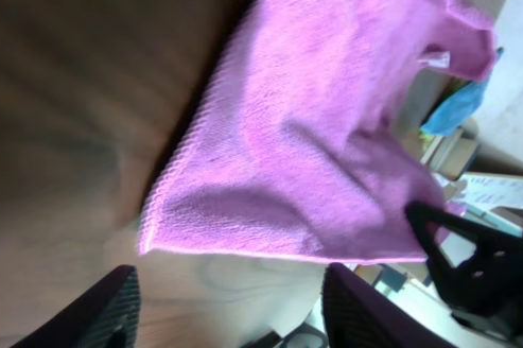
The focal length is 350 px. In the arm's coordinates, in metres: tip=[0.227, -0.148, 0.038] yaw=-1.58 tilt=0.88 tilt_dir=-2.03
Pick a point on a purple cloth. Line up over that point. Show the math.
Purple cloth: at (291, 179)
Where the gripper would land: (118, 186)
Gap right in the image ≈ 0.089 m
Gap up in the image ≈ -0.056 m (as if seen from straight overhead; perspective puts the point's pixel above the landing spot)
Image right, in the arm's axes = (cos(yaw), sin(yaw)) = (cos(-1.58), sin(-1.58)) = (-0.009, -1.000)
Image up, in the arm's axes = (-sin(yaw), cos(yaw)) = (1.000, -0.009)
Move = gap right * image right + gap up * image up = 0.089 * (-0.009, -1.000) + (-0.056) * (1.000, -0.009) = (-0.057, -0.088) m
Goal = tip + move = (0.227, -0.148) + (-0.057, -0.088) = (0.170, -0.236) m
Length of the move = sqrt((-0.057)^2 + (-0.088)^2) = 0.105 m
Already lined up (within 0.02 m)? 0.105 >= 0.02, so no
